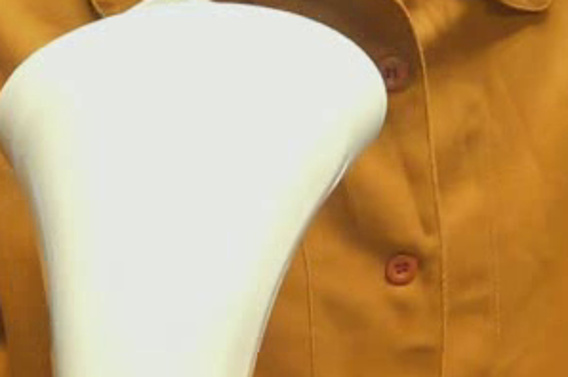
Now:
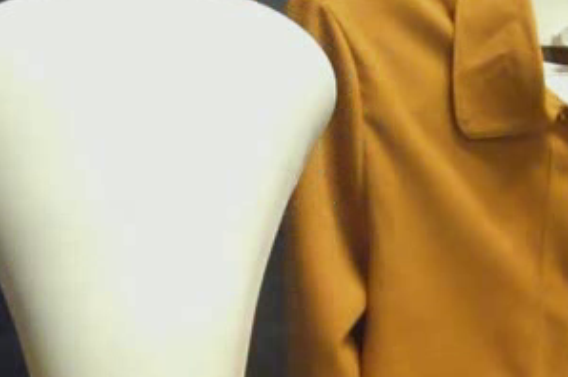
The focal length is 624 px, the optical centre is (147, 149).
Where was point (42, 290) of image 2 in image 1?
moved
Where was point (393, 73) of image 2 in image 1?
out of view
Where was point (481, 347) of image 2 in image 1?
hidden
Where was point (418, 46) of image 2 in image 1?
out of view
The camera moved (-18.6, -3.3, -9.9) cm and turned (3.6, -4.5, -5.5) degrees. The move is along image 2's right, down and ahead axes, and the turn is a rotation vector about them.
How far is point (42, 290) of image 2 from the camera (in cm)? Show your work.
In image 1: it moved, so can't triangulate
Depth by eye ≈ 10.9 cm
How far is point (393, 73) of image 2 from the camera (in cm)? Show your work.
In image 1: out of view, so can't triangulate
Depth by eye ≈ 35.3 cm
